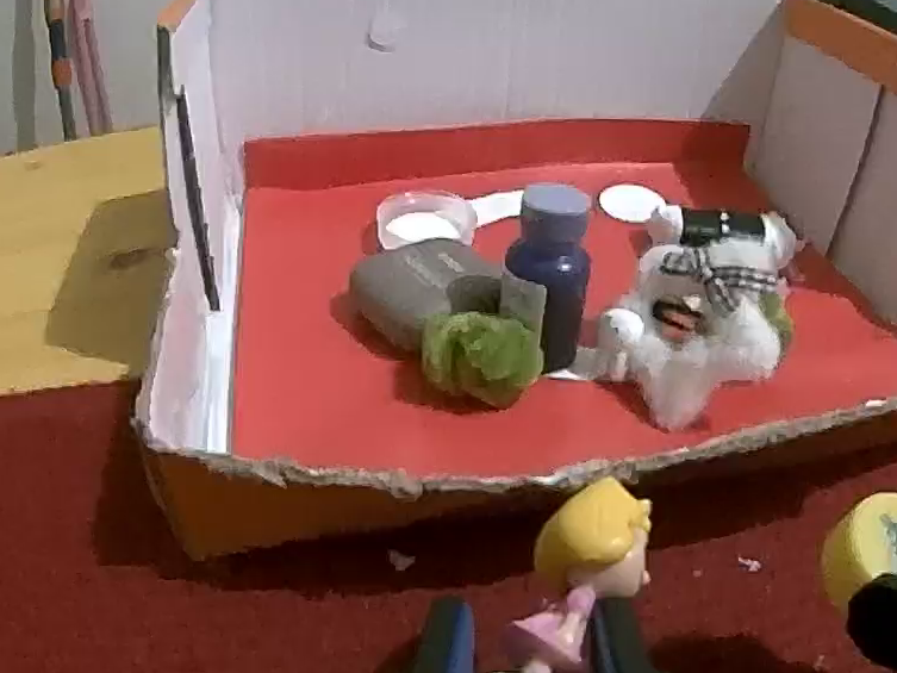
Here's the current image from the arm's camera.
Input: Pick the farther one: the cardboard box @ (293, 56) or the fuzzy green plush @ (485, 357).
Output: cardboard box
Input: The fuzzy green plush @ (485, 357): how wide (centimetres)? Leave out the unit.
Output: 2.5
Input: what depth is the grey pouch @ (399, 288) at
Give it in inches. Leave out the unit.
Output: 9.2
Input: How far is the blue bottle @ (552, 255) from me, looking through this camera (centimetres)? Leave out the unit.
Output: 21.4
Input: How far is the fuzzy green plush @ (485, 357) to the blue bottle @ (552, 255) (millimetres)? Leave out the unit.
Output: 38
